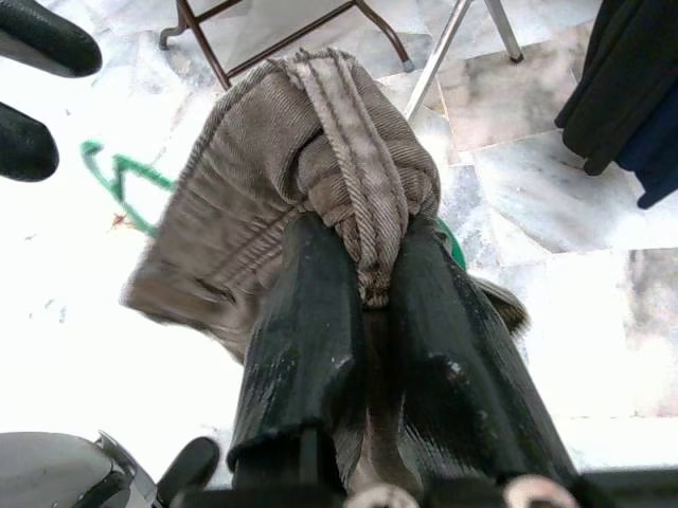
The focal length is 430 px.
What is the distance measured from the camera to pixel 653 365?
735 millimetres

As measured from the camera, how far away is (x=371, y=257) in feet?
0.231

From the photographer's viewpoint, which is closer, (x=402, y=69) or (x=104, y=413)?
(x=104, y=413)

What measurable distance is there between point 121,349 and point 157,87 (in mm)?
742

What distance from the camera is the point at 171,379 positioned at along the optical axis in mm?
804

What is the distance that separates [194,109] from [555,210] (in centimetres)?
91.5

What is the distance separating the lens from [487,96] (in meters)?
1.044

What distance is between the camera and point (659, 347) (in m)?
0.746

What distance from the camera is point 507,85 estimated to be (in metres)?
1.055

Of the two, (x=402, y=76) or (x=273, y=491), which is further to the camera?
(x=402, y=76)

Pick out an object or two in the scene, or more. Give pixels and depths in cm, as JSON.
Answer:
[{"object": "brown garment", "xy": [339, 137], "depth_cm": 7.9}]

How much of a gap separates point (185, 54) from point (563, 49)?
1034mm

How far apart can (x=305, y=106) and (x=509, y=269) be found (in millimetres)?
829

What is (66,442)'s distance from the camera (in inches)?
13.09

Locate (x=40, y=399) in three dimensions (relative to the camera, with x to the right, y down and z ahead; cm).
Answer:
(-56.9, 28.6, 81.3)

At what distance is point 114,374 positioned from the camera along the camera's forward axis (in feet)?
2.694

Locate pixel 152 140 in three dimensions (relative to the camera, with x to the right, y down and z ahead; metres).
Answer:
(-0.481, -0.282, 1.096)
